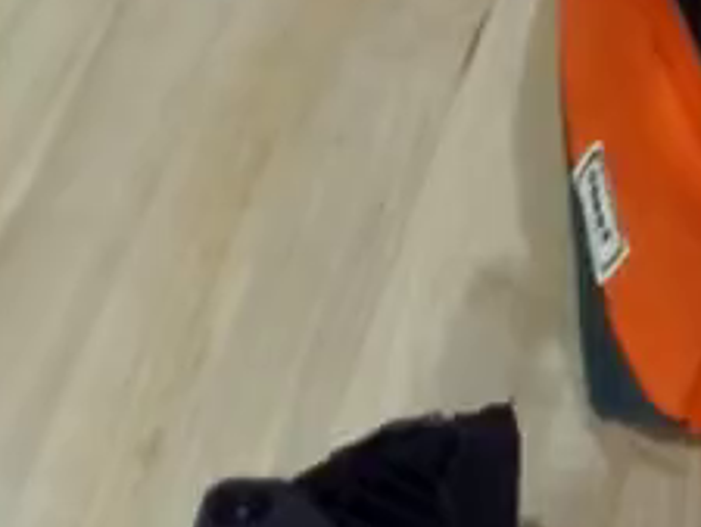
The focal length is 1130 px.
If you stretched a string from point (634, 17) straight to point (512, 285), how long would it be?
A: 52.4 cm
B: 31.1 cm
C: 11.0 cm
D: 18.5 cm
C
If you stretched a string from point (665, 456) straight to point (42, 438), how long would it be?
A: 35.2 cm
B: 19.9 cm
B
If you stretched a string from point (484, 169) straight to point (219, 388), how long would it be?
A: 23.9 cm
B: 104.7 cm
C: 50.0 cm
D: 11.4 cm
D
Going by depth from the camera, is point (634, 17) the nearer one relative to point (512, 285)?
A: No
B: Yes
B
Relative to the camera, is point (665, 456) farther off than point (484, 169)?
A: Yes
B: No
B
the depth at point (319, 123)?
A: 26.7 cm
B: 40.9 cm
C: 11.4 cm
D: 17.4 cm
B
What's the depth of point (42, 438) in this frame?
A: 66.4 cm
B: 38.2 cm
B
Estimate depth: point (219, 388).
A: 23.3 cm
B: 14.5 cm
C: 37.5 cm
C
